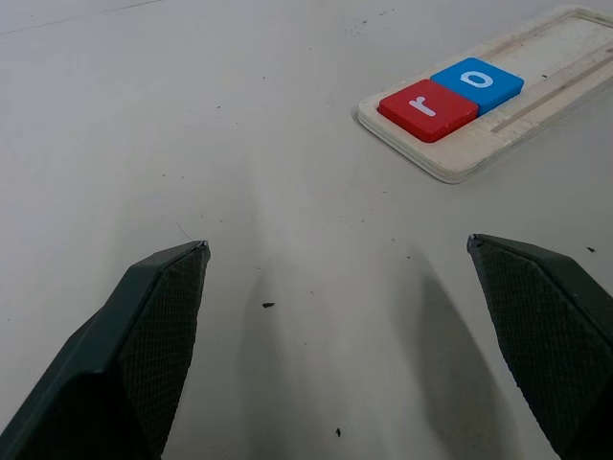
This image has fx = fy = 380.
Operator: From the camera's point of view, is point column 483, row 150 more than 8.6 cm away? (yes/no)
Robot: yes
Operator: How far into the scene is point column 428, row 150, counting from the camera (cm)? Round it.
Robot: ~15 cm
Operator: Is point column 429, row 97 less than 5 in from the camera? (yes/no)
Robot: no
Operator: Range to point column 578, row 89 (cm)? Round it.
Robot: ~18 cm
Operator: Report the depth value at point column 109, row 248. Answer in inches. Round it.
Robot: ~5 in
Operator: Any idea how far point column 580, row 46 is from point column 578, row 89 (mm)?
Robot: ~51 mm
